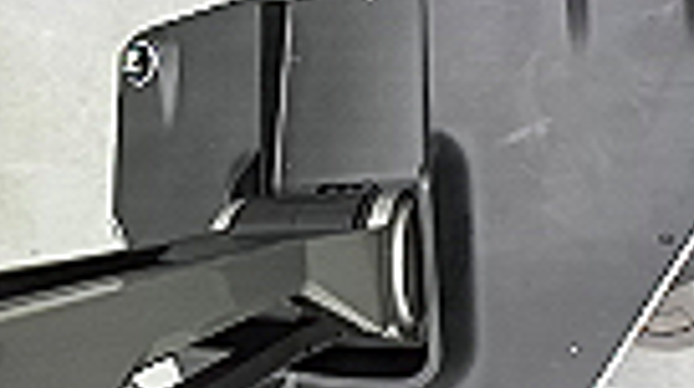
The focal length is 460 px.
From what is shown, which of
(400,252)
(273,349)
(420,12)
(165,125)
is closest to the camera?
(273,349)

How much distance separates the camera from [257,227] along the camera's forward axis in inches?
15.24

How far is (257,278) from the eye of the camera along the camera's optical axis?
23.0cm

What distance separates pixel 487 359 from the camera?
369mm

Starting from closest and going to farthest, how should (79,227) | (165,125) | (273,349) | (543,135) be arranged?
(273,349) → (543,135) → (165,125) → (79,227)

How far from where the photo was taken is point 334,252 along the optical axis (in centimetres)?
29.3

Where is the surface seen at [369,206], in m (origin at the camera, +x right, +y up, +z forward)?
(0.018, -0.010, 0.356)

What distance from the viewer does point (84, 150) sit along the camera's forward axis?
1.05 m

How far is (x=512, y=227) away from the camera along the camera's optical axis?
372 millimetres

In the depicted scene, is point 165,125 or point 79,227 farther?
point 79,227

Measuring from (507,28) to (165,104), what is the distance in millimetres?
407

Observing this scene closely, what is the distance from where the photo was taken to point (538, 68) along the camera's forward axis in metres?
0.38

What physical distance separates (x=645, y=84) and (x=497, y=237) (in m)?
0.17

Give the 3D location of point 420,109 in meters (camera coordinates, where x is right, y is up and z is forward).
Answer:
(0.073, 0.083, 0.449)

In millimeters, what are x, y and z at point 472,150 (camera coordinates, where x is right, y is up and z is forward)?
(109, 38, 393)

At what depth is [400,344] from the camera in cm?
42.1

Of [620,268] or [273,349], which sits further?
[620,268]

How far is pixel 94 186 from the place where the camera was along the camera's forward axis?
104.4 centimetres

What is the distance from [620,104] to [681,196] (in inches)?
3.28

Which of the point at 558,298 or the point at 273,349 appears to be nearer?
the point at 273,349

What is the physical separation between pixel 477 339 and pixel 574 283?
89 mm

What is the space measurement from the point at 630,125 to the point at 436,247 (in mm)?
182

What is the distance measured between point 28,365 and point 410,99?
0.38m
